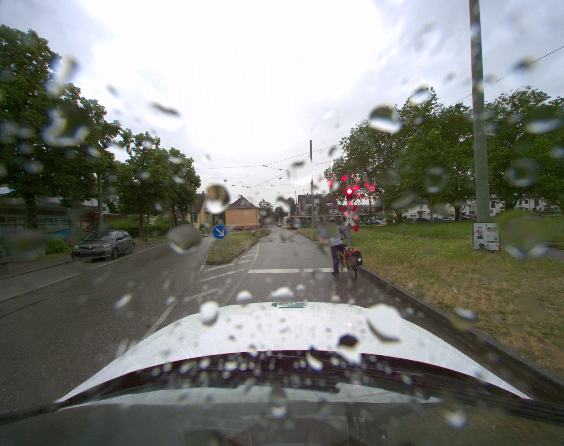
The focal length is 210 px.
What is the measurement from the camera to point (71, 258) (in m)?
11.5

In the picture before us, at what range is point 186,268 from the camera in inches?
315

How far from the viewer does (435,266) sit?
231 inches

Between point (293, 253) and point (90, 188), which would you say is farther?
point (90, 188)

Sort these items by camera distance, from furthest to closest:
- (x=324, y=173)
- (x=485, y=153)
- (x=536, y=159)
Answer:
(x=536, y=159), (x=324, y=173), (x=485, y=153)

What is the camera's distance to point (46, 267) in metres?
9.17

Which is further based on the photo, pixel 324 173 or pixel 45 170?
pixel 45 170

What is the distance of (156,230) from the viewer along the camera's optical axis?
32826mm

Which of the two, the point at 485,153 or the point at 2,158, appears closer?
the point at 485,153

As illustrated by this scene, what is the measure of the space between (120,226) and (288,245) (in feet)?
78.7

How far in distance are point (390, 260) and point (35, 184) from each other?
19553mm

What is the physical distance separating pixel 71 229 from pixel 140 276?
21.3 metres

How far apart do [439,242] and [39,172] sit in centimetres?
2225

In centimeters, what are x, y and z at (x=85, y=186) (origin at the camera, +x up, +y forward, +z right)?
(253, 1537, -1460)

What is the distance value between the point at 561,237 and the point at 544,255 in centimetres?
587

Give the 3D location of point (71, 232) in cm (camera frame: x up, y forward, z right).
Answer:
(-102, 2078, -2111)

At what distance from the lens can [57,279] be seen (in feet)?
23.5

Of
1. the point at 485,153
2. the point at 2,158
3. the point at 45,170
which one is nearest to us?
the point at 485,153

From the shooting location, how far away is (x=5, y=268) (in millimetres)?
7995

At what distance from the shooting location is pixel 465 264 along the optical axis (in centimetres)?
596

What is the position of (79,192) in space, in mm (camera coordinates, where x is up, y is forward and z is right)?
(2038, 14842, -14507)

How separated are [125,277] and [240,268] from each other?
3851 mm

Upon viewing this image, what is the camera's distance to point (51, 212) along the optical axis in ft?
62.4
